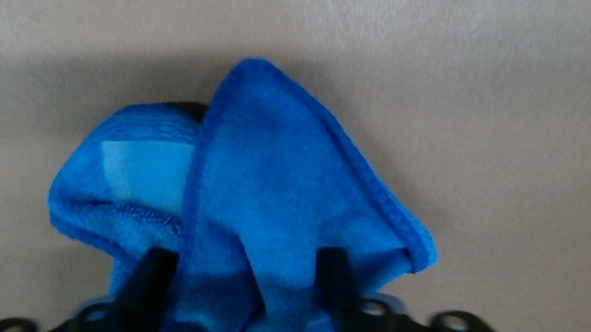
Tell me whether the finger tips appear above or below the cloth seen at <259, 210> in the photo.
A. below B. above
A.
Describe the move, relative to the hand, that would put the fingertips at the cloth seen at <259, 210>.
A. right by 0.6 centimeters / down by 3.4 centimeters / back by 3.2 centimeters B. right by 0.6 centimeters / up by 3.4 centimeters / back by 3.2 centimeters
B.
